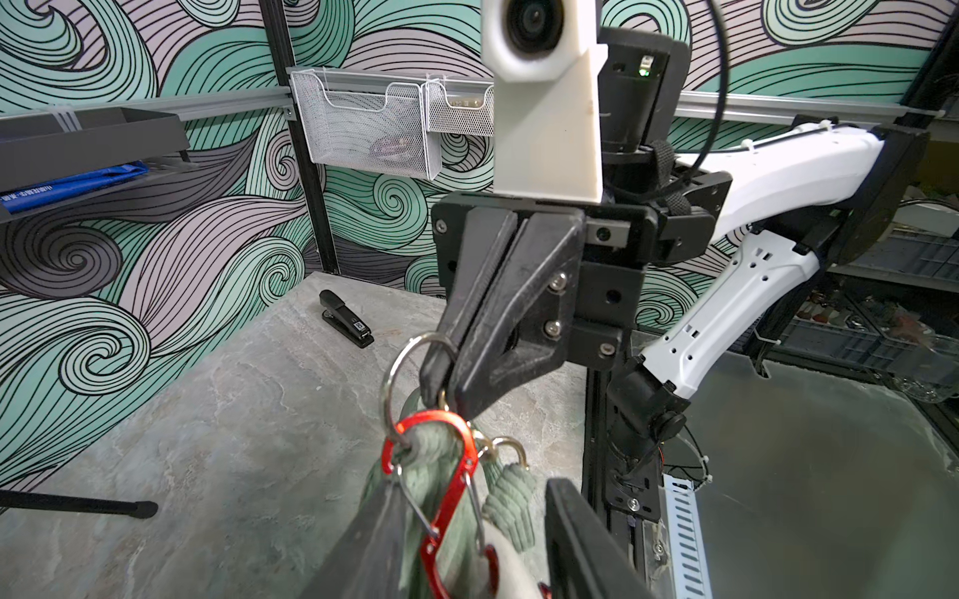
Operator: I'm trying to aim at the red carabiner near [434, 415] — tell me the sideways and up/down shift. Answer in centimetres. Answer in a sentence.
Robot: 1.1 centimeters to the left and 1.7 centimeters up should do it.
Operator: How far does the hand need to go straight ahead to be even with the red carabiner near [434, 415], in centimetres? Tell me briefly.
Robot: 1.2 centimeters or so.
